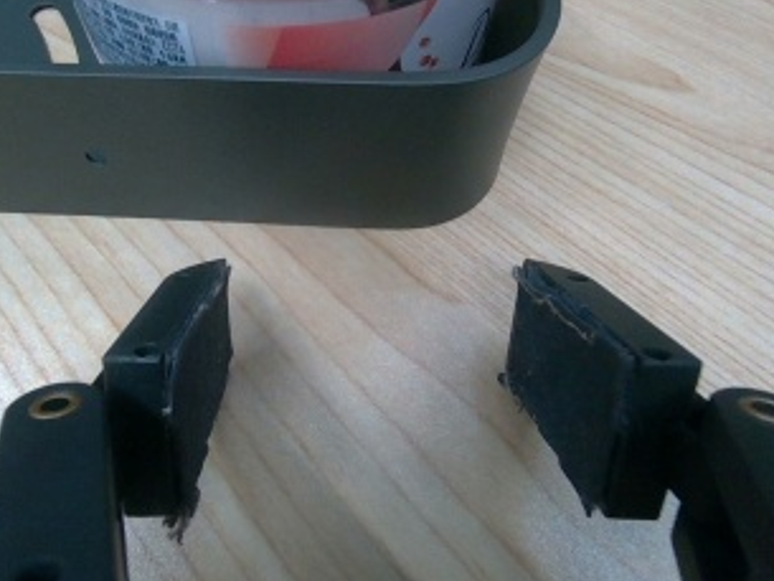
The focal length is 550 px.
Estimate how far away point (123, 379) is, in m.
0.06
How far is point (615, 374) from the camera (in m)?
0.07
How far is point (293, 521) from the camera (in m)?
0.10
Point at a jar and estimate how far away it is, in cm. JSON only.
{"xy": [277, 21], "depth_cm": 8.6}
